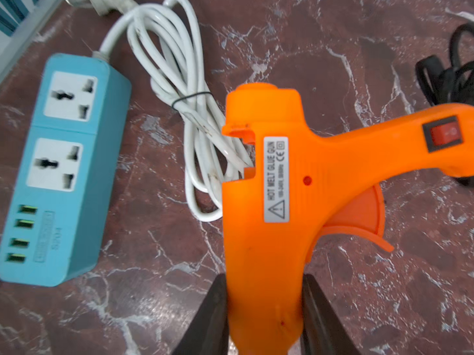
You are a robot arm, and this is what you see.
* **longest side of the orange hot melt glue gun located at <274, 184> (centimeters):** 2.8
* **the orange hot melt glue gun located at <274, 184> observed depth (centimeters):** 7.6
